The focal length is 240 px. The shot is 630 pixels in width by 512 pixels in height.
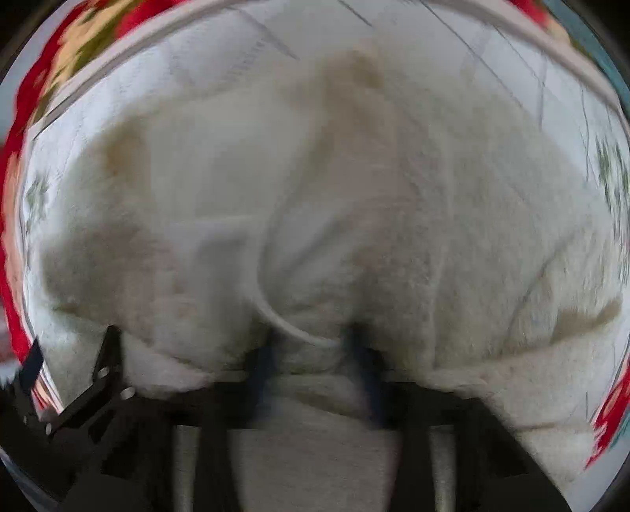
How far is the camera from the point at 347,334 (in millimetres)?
86

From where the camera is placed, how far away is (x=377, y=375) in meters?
0.076

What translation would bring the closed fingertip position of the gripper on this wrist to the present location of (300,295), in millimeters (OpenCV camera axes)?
(-5, -27, -43)

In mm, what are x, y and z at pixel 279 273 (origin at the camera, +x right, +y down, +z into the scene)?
(-12, 2, 85)

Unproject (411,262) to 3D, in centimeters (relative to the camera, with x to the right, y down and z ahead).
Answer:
(3.5, -0.2, 8.1)

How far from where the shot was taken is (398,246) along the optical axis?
82 millimetres

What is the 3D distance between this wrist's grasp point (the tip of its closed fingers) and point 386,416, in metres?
0.069

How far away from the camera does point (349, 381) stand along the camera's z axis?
0.288ft

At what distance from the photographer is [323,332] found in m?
0.087

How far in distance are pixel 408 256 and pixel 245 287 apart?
60mm

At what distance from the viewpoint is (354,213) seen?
3.23 inches

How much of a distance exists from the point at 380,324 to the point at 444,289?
2.8 centimetres

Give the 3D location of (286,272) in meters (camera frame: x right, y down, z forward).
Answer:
(-0.009, 0.002, 0.085)

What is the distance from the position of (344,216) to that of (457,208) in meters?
0.044

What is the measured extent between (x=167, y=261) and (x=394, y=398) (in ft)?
0.331

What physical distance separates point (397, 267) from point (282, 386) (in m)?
0.065

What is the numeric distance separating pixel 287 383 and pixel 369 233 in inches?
2.63

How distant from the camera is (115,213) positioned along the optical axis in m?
0.090

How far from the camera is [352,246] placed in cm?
8.3

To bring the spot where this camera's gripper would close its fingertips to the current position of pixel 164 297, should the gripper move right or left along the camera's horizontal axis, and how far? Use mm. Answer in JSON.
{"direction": "left", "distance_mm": 66}

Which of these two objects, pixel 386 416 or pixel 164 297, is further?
pixel 164 297

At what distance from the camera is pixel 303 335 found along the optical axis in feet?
0.286
